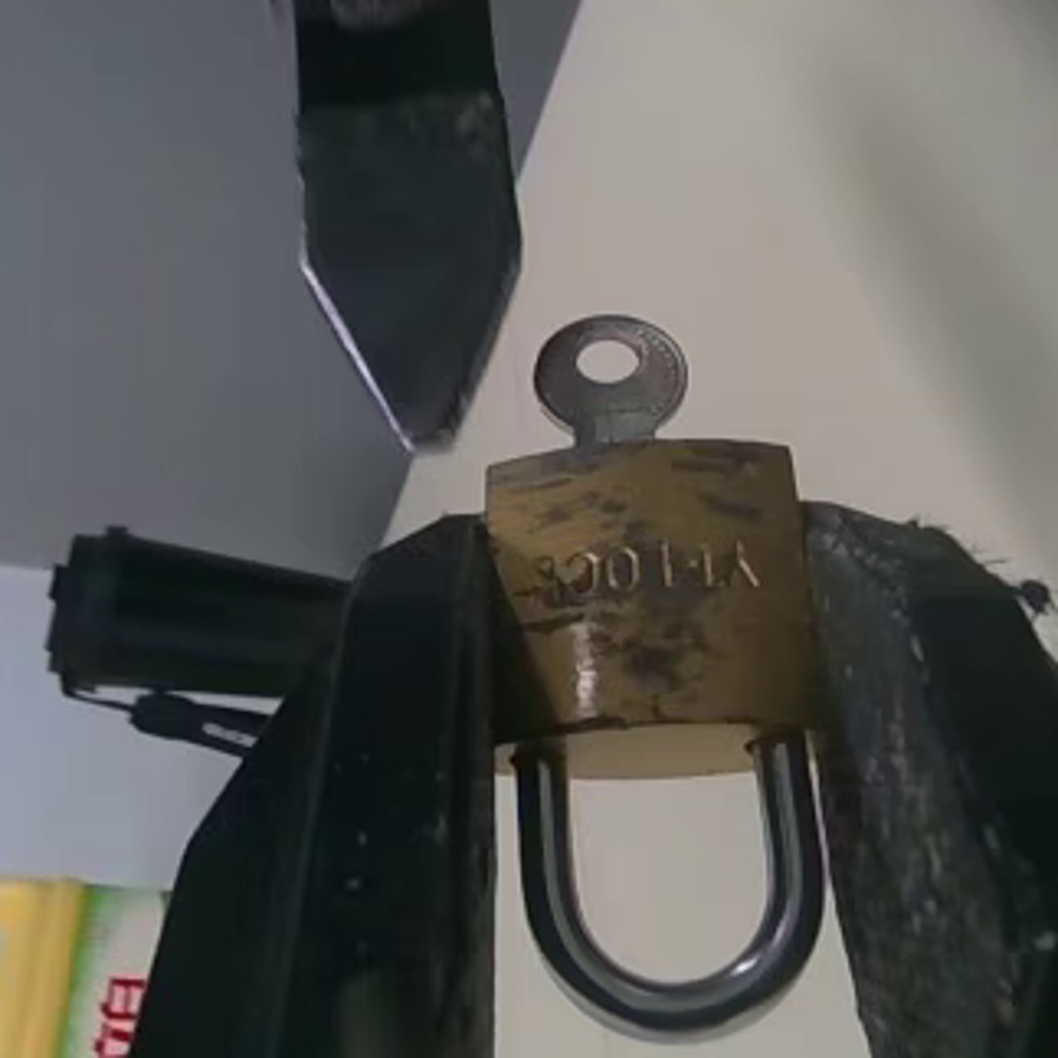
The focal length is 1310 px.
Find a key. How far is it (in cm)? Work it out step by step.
Location: (614, 381)
Edge pixels: (535, 381), (686, 381)
Size in pixels = 686 - 535 = 151 px
Physical size ~ 1.3 cm
Distance = focal length * physical size / size in pixels = 1310 * 1.3 / 151 = 11.3 cm
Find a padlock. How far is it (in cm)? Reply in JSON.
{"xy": [646, 620], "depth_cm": 8.8}
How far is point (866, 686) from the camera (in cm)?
8.0
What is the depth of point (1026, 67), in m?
0.257
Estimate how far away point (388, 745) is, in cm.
7.0
